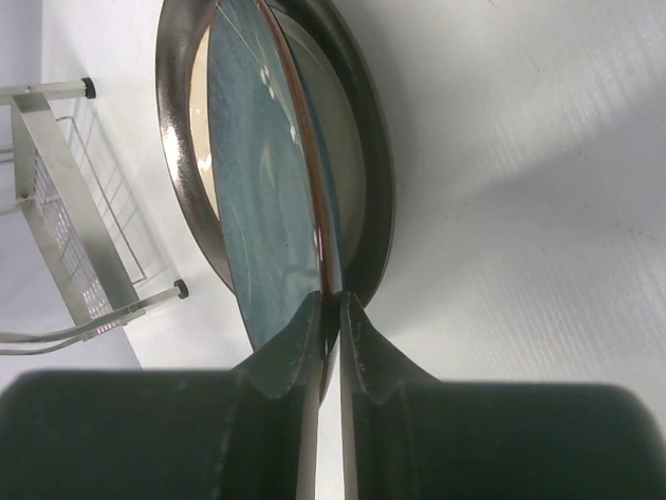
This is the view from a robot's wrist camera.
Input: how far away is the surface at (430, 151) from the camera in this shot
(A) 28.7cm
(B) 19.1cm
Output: B
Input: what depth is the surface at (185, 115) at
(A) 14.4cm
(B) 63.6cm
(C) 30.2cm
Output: C
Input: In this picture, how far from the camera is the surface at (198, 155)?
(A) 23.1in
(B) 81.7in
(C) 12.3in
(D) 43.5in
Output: C
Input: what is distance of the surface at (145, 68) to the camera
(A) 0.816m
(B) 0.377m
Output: B
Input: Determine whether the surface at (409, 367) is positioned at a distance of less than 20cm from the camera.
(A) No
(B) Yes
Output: B
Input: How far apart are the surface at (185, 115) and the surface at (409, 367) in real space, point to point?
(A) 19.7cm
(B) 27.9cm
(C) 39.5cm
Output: B
